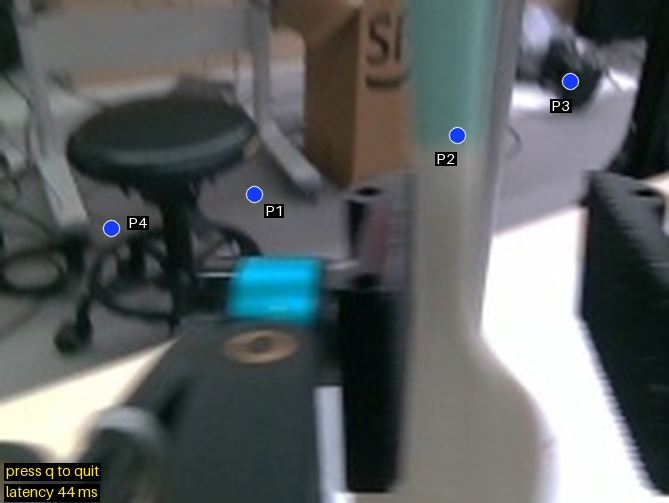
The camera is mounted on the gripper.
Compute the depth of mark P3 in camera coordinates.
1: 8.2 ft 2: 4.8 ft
1
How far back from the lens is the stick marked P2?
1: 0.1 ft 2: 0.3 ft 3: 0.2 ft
2
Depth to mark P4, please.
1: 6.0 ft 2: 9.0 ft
1
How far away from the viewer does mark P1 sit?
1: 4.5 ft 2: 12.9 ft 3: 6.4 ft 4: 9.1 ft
3
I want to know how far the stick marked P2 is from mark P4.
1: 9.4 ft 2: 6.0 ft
2
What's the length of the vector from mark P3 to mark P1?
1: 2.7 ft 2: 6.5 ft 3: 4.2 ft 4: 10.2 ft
3
